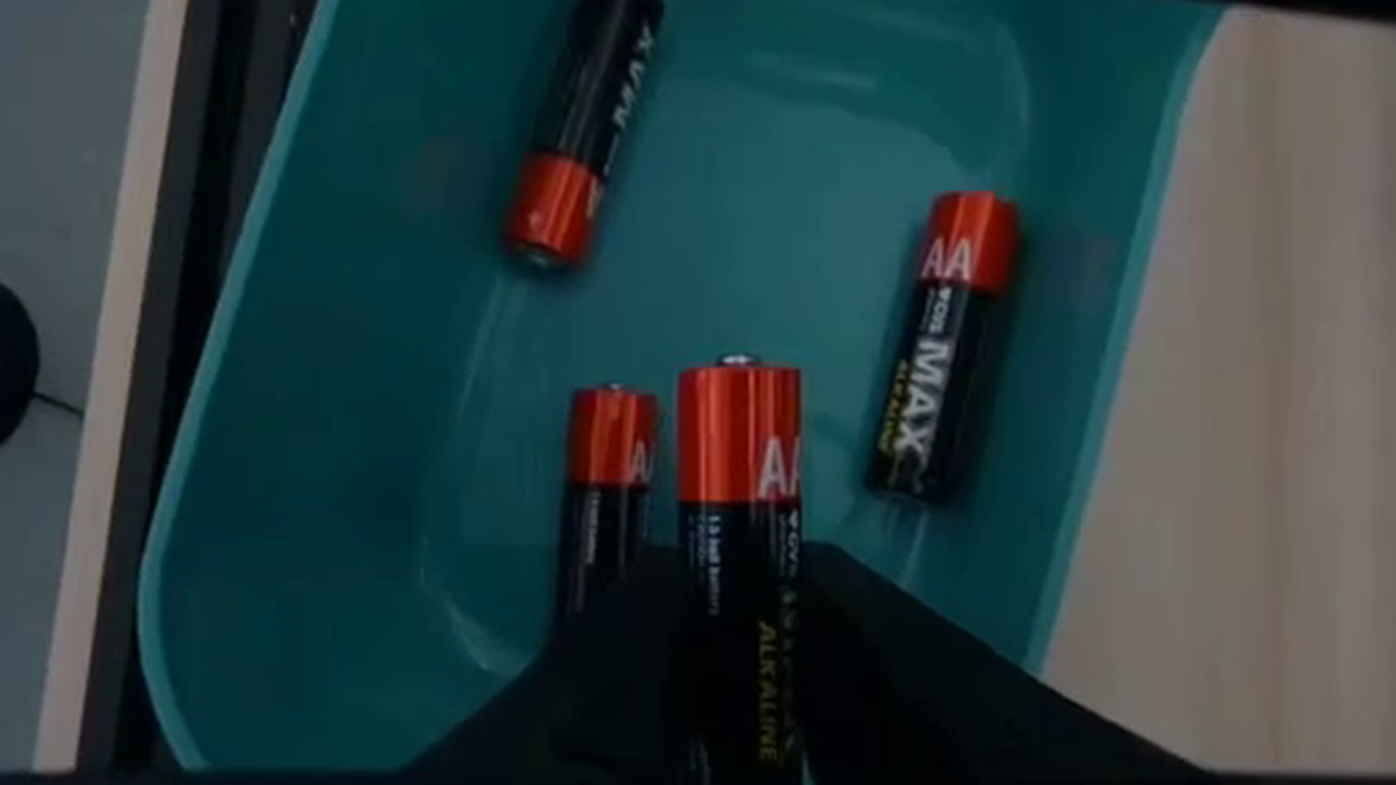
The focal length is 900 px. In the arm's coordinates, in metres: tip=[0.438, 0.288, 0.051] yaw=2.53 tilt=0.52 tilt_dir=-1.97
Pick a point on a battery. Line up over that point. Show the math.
Battery: at (620, 12)
Going straight down, the gripper lands at: (730, 587)
Error right in the picture ≈ -0.016 m
Error up in the picture ≈ 0.087 m
Picture right, in the arm's axes = (cos(yaw), sin(yaw)) = (cos(2.53), sin(2.53)) = (-0.819, 0.574)
Picture up, in the arm's axes = (-sin(yaw), cos(yaw)) = (-0.574, -0.819)
Move = error right × picture right + error up × picture up = -0.016 × (-0.819, 0.574) + 0.087 × (-0.574, -0.819) = (-0.037, -0.080) m
New position = tip + move = (0.438, 0.288) + (-0.037, -0.080) = (0.401, 0.208) m
Length of the move = √((-0.037)² + (-0.080)²) = 0.088 m
Lined up to begin with (within 0.02 m)? 0.088 ≥ 0.02, so no
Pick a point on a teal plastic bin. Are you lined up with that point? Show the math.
Teal plastic bin: at (891, 67)
Going straight down, the gripper lands at: (730, 587)
Error right in the picture ≈ 0.026 m
Error up in the picture ≈ 0.081 m
Picture right, in the arm's axes = (cos(yaw), sin(yaw)) = (cos(2.53), sin(2.53)) = (-0.819, 0.574)
Picture up, in the arm's axes = (-sin(yaw), cos(yaw)) = (-0.574, -0.819)
Move = error right × picture right + error up × picture up = 0.026 × (-0.819, 0.574) + 0.081 × (-0.574, -0.819) = (-0.068, -0.051) m
New position = tip + move = (0.438, 0.288) + (-0.068, -0.051) = (0.370, 0.237) m
Length of the move = √((-0.068)² + (-0.051)²) = 0.085 m
Lined up (within 0.02 m)? 0.085 ≥ 0.02, so no
